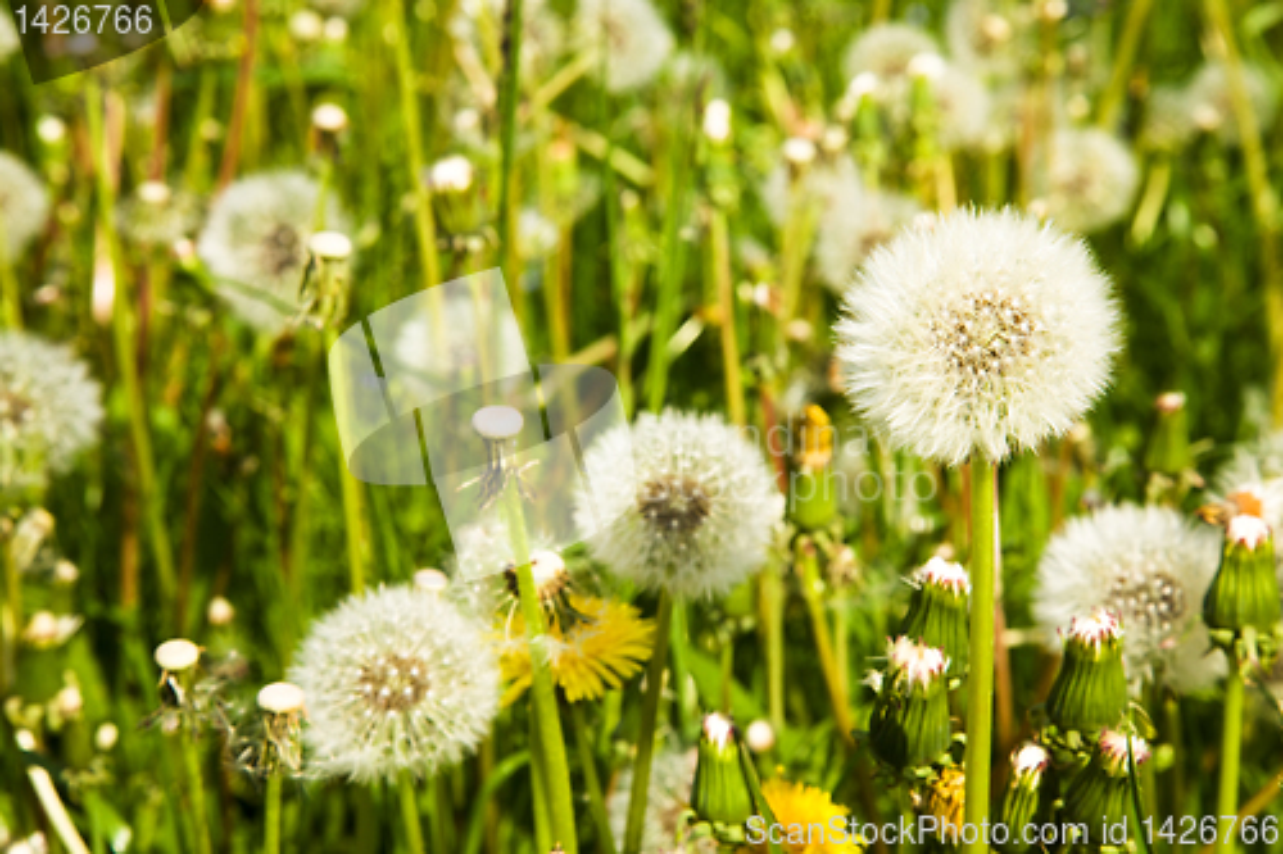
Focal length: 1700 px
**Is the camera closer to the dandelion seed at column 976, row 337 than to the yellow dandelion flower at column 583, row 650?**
Yes.

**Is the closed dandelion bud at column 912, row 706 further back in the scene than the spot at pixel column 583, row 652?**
No.

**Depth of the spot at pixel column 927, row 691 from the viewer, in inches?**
Close to 11.8 in.

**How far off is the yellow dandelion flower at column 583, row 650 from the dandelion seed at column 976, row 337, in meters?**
Around 0.111 m.

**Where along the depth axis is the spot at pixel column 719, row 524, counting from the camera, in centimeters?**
Estimated at 35.7 cm.

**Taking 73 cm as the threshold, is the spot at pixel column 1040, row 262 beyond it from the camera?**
No.

